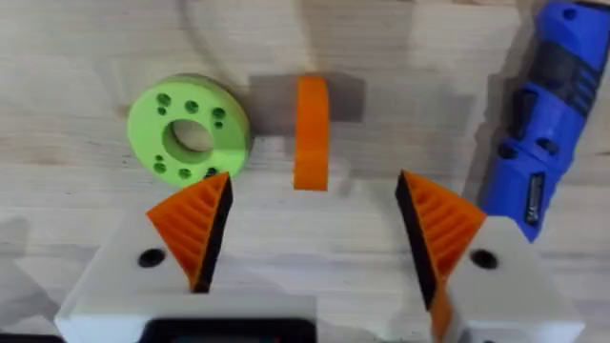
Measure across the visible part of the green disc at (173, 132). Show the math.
Actual span ≈ 8.9 cm
Endpoints: (130, 141), (246, 118)
Span in pixels = √((246 − 130)² + (141 − 118)²) = 118 px
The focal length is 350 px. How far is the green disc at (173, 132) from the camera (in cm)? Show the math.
Distance = focal length × actual span / span in pixels = 350 × 8.9 / 118 = 26.4 cm
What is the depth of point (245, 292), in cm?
37.7
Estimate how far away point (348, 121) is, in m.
0.273
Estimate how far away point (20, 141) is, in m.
0.282
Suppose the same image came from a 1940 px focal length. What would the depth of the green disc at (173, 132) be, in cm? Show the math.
Distance = focal length × actual span / span in pixels = 1940 × 8.9 / 118 = 146.3 cm
